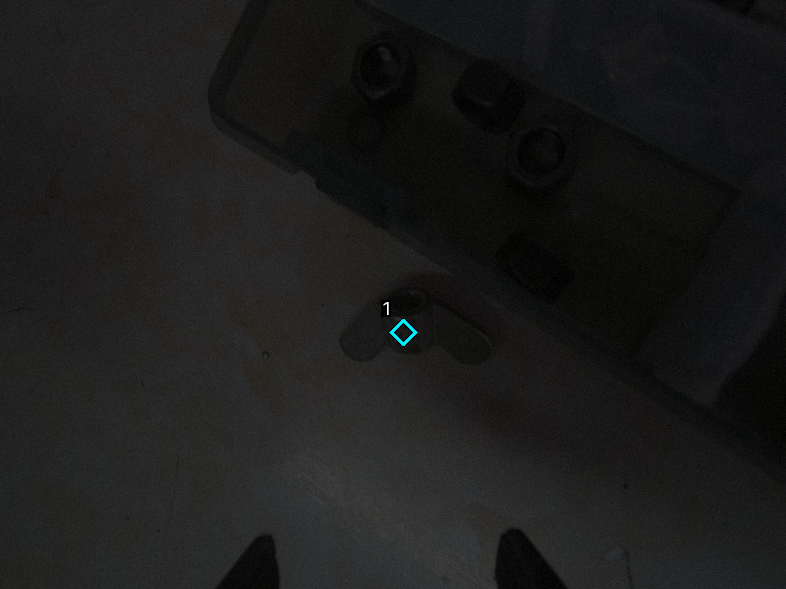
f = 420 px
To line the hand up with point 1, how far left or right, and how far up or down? 3 mm to the right, 23 mm up
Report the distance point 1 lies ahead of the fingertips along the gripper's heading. about 62 mm
